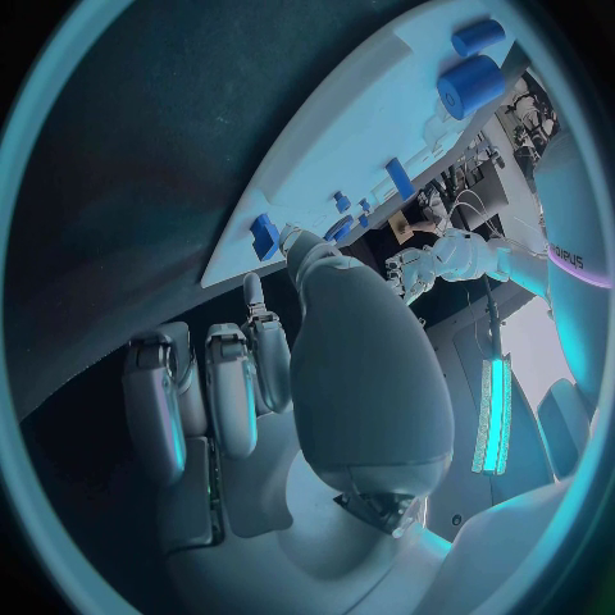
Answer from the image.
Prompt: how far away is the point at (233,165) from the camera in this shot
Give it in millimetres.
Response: 81 millimetres

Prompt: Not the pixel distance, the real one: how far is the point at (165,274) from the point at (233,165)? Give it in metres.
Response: 0.093 metres

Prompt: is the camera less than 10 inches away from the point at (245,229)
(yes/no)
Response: yes

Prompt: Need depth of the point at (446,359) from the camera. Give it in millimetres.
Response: 1785 millimetres

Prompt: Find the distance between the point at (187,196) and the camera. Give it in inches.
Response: 3.0 inches

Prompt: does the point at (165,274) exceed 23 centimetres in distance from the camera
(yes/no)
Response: no

